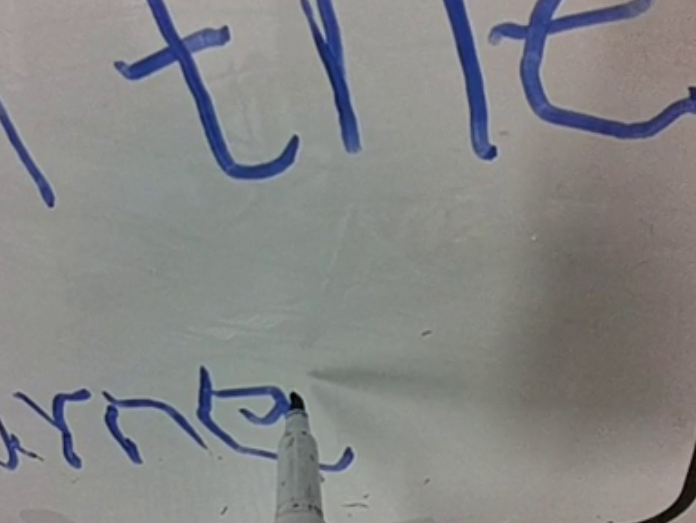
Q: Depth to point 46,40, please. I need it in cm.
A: 10.2 centimetres
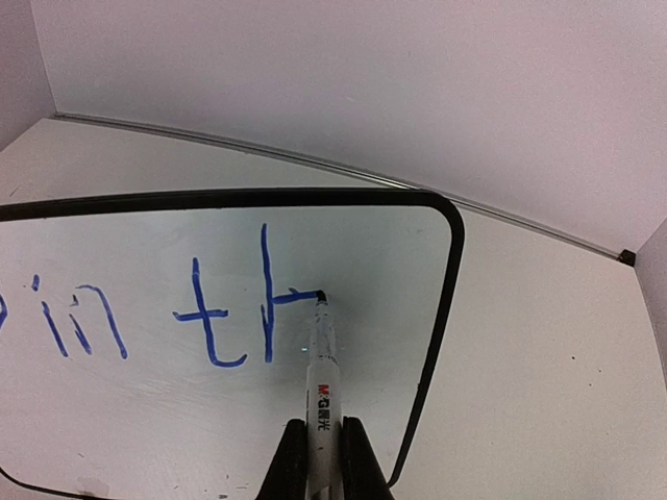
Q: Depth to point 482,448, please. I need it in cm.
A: 25.7 centimetres
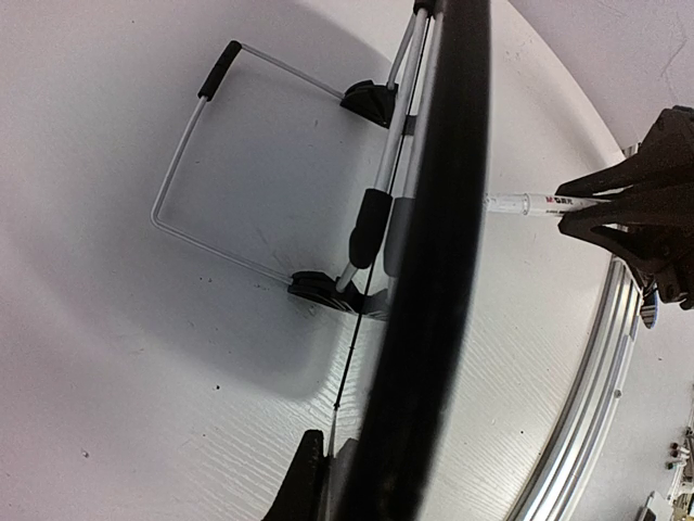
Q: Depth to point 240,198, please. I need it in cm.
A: 23.9 centimetres
